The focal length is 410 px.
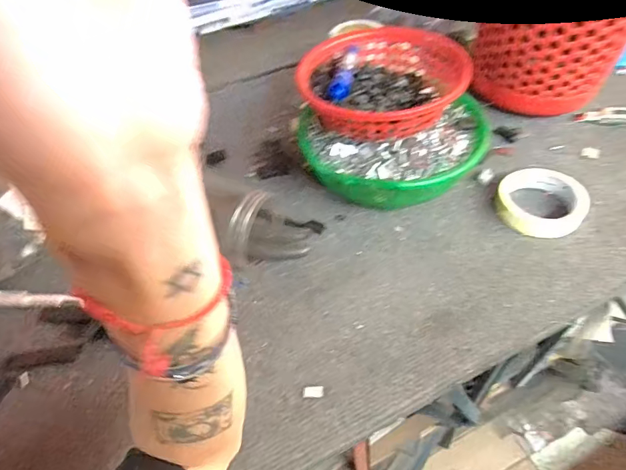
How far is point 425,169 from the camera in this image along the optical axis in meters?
0.47

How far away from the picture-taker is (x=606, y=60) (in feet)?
1.79

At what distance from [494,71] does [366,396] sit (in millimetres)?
487

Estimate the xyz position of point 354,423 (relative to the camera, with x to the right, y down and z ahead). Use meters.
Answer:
(0.036, 0.167, 0.367)

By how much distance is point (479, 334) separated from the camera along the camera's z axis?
1.351 ft

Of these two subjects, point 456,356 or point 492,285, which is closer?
point 456,356

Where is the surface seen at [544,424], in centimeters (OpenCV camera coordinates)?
(70.4, 57.4, 125.7)

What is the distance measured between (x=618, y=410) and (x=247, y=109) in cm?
137.3

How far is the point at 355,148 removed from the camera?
49.0 centimetres

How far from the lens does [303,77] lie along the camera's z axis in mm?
497

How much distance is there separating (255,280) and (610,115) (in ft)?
1.88

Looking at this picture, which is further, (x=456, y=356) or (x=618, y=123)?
(x=618, y=123)

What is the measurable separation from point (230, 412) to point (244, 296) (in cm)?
22.5

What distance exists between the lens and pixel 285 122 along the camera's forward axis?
0.66 m

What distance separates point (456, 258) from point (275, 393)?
24.9 cm

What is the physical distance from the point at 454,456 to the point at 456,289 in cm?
99.6

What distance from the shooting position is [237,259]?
42.7 cm

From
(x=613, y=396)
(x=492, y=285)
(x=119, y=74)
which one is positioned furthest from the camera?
(x=613, y=396)

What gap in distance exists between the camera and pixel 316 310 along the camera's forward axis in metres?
0.44

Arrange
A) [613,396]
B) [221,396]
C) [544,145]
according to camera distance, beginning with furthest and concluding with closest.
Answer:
[613,396], [544,145], [221,396]

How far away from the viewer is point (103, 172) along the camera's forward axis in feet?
0.29

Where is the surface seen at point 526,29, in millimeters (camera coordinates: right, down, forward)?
(275, -265, 533)
